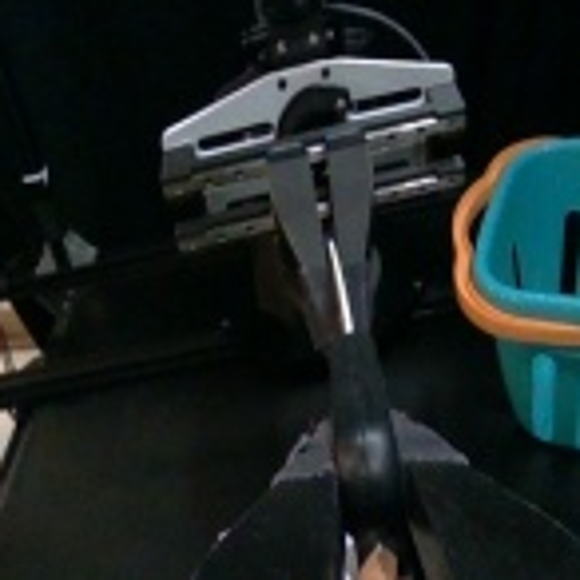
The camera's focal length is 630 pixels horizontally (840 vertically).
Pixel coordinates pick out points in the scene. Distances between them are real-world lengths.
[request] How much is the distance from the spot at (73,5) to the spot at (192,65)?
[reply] Somewhere around 117mm.
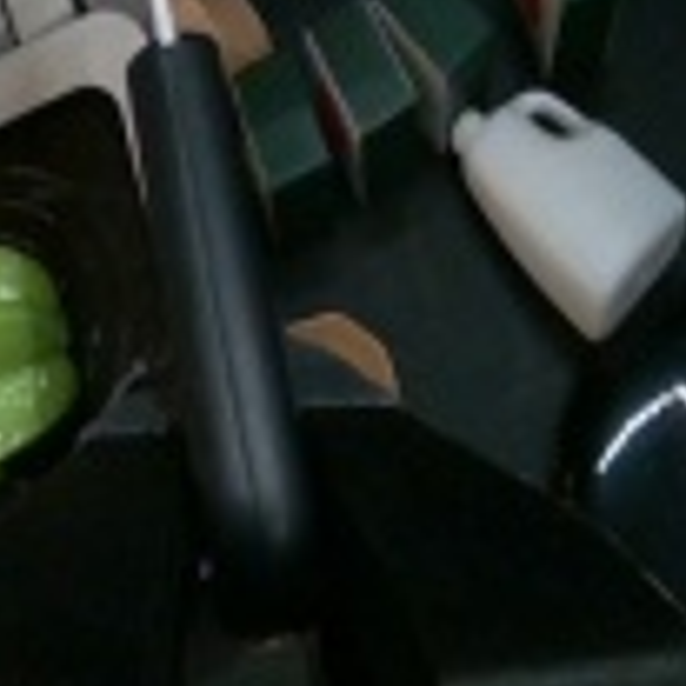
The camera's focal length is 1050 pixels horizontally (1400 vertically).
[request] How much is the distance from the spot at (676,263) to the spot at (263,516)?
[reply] Somewhere around 257mm.
